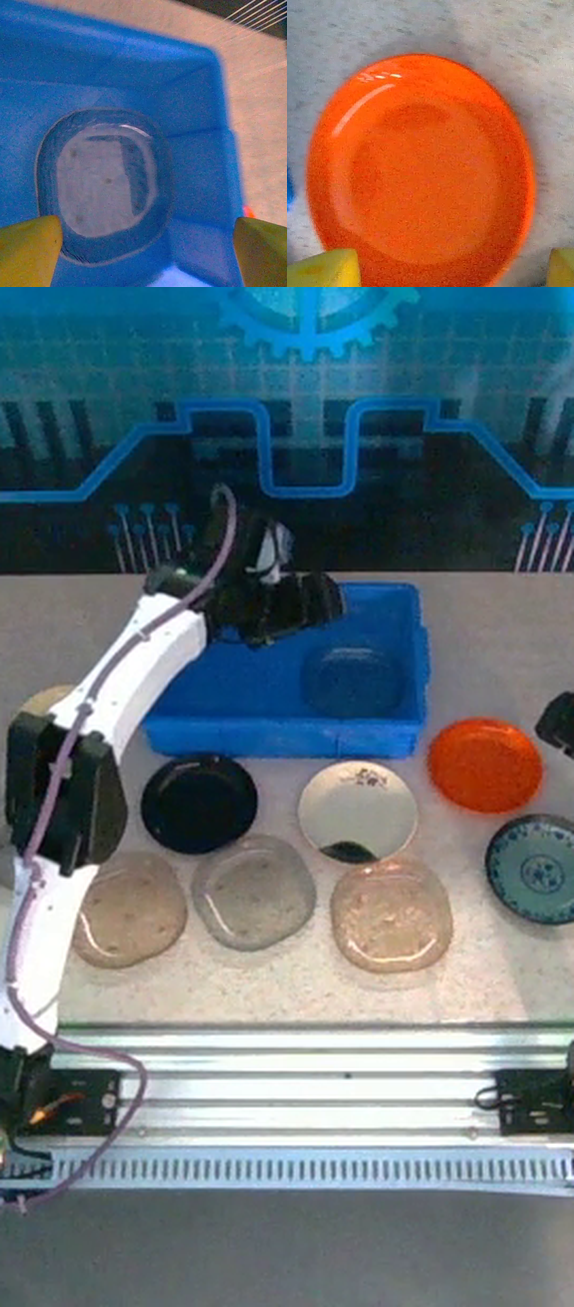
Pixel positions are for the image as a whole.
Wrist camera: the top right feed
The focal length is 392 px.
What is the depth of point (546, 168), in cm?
21.7
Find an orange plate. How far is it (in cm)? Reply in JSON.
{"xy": [420, 181], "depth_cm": 24.2}
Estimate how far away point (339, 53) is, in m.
0.275
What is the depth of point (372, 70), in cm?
24.1
